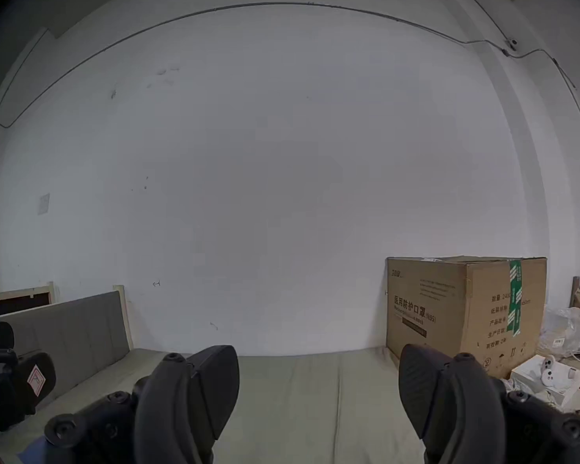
(1) Does the spot at <254, 404> lie farther from the camera than the spot at <398, 186>?
[a] No [b] Yes
Solution: a
(2) how far away is the spot at <231, 171> from the camera in this shot
[a] 426.0 cm [b] 220.4 cm [c] 114.1 cm
Solution: c
(3) please estimate depth for the spot at <247, 264>
[a] 109.6 cm [b] 345.6 cm [c] 160.7 cm [d] 235.7 cm
Solution: a
(4) Depth estimate for the spot at <458, 188>, please.
[a] 61.3 cm [b] 112.3 cm
Solution: b
(5) Next, the distance between the spot at <254, 404> and the spot at <458, 188>.
[a] 157.0 cm [b] 280.5 cm
Solution: a
(6) I need to know: is the spot at <270, 242> over 54 cm from the camera?
[a] Yes [b] No
Solution: a
(7) How far are the spot at <231, 171> and the spot at <270, 242> from each other?
[a] 42.9 cm [b] 22.0 cm
Solution: a
(8) Looking at this photo, what's the depth of the spot at <236, 73>?
[a] 72.7 cm [b] 26.7 cm [c] 44.0 cm [d] 120.0 cm
Solution: d
